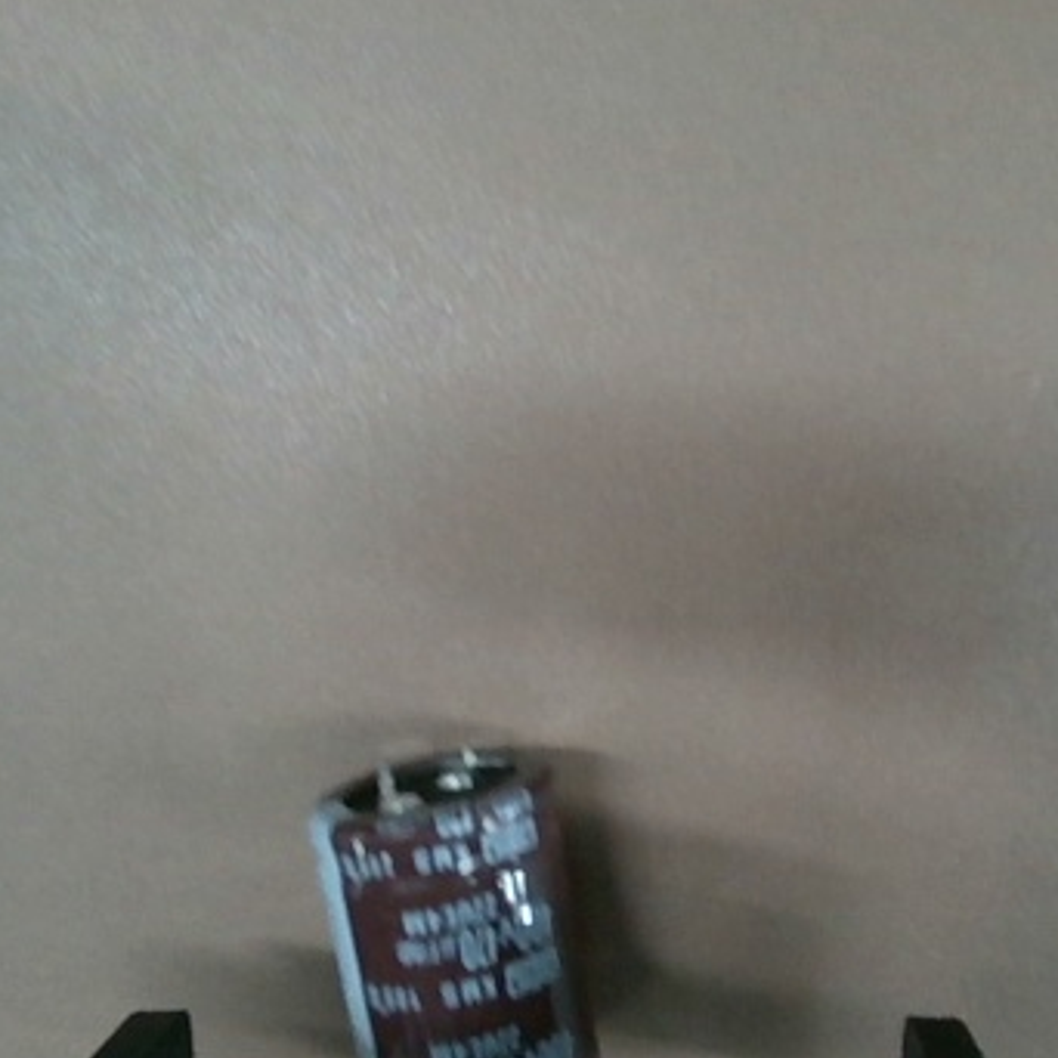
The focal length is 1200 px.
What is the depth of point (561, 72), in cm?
14.6
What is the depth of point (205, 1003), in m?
0.169
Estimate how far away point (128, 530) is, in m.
0.158
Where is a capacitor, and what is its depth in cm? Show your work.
Pixel: (459, 969)
Opposite edges: (345, 993), (569, 948)
Apparent size = √((569 - 345)² + (993 - 948)²) = 228 px
True size ≈ 2.7 cm
Depth = focal length · true size / apparent size = 1200 · 2.7 / 228 = 14.2 cm
